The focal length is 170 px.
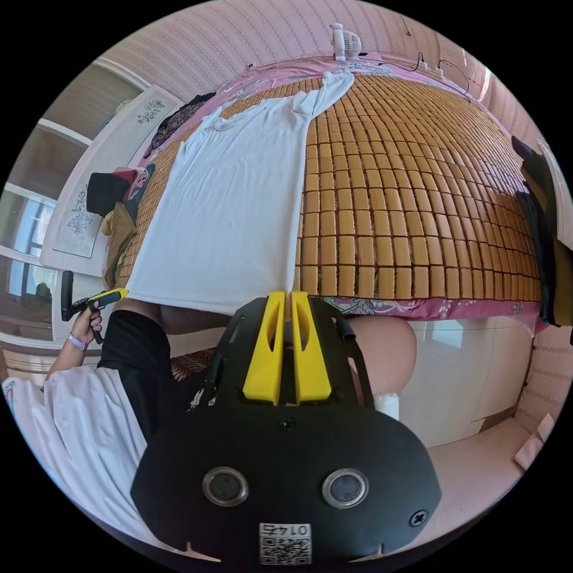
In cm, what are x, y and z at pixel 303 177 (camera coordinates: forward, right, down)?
(22.5, 2.5, -17.8)

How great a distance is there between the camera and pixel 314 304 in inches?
3.99

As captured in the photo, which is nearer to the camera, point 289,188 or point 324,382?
point 324,382

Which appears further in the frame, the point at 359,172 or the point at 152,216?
the point at 152,216

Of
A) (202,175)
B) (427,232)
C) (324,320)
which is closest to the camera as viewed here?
(324,320)

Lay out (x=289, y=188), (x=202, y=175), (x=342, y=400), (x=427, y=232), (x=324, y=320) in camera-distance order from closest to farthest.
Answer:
(x=342, y=400)
(x=324, y=320)
(x=427, y=232)
(x=289, y=188)
(x=202, y=175)

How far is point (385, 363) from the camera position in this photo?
170 millimetres

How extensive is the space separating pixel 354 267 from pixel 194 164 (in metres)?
0.514

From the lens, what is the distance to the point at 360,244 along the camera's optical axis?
0.621ft

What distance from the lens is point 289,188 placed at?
23.0cm

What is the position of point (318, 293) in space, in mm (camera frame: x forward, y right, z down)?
(206, 39, 2)

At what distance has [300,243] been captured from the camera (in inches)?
8.61

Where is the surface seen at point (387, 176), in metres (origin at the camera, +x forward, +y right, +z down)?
(0.182, 0.146, -0.166)

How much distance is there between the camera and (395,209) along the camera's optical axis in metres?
0.177

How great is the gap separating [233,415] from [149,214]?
651mm

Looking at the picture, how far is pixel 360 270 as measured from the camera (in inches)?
7.37

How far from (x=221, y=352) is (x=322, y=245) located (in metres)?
0.176

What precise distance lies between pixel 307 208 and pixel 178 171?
481mm

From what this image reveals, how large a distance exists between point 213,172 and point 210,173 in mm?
10

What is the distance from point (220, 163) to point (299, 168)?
224 mm

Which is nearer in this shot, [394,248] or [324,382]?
[324,382]

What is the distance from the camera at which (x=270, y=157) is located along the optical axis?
25.7cm

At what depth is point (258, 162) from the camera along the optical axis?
0.265m
